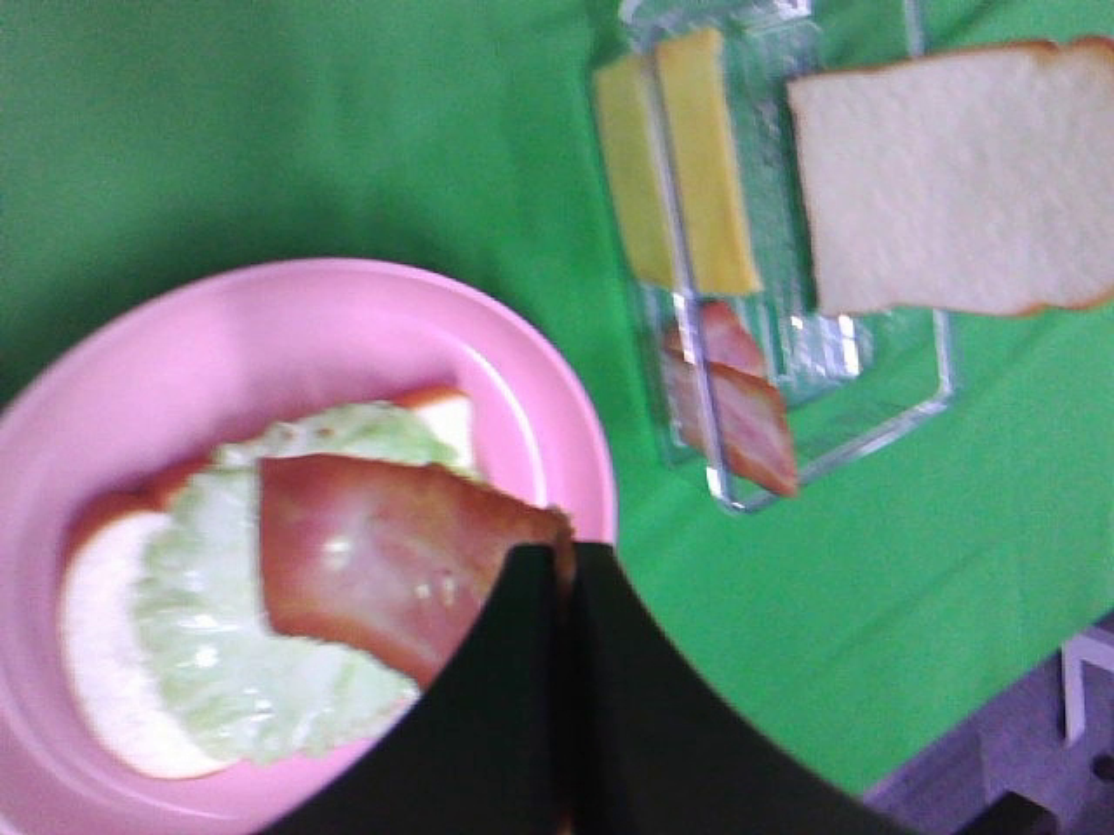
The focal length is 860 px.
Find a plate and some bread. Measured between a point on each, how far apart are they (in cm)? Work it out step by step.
Plate: pixel (246, 348), depth ≈ 26.8 cm
Bread: pixel (958, 169), depth ≈ 32.4 cm
Gap in the image plane ≈ 25.6 cm
Depth gap = 32.4 − 26.8 = 5.6 cm
Total distance = √(gap in the image plane² + depth gap²) = √(25.6² + 5.6²) = 26.2 cm
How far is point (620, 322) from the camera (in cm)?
34.8
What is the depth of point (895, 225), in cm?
35.1
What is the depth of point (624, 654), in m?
0.087
